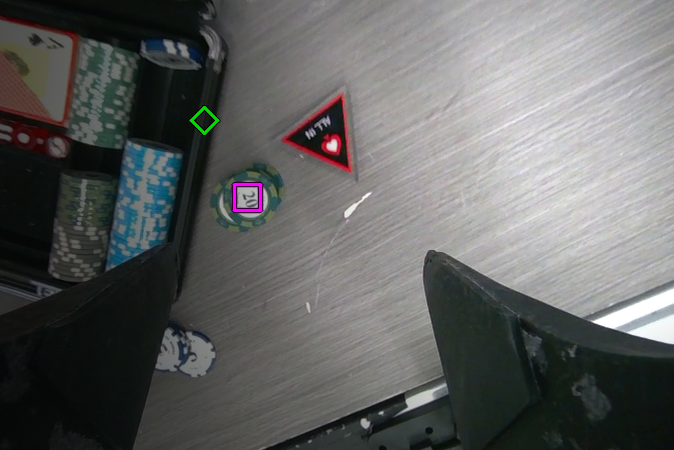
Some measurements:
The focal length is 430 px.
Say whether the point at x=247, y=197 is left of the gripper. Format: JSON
{"estimate": true}
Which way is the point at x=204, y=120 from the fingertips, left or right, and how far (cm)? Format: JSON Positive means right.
{"right_cm": -6.7}
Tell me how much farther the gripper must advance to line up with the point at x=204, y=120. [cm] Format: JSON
{"estimate_cm": 15.6}
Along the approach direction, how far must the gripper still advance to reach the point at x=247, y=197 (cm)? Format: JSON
{"estimate_cm": 12.2}
